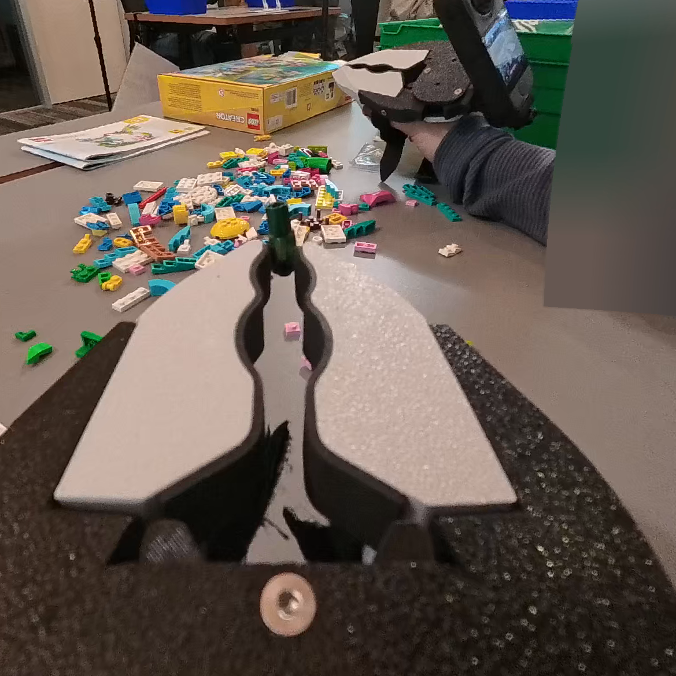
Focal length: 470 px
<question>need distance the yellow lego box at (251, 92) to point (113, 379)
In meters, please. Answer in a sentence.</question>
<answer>Between the yellow lego box at (251, 92) and point (113, 379), the distance is 0.580 meters.</answer>
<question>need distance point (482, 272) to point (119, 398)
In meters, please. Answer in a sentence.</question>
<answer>Between point (482, 272) and point (119, 398), the distance is 0.302 meters.</answer>
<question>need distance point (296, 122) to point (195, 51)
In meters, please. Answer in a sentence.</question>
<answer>Between point (296, 122) and point (195, 51), the distance is 2.371 meters.</answer>
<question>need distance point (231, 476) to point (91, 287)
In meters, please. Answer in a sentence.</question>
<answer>Between point (231, 476) and point (91, 287), the distance is 0.269 meters.</answer>
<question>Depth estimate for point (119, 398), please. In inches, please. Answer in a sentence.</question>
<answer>The distance between the lens and point (119, 398) is 3.0 inches.</answer>
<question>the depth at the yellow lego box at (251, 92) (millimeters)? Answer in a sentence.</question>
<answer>The yellow lego box at (251, 92) appears at a camera distance of 555 millimeters.</answer>
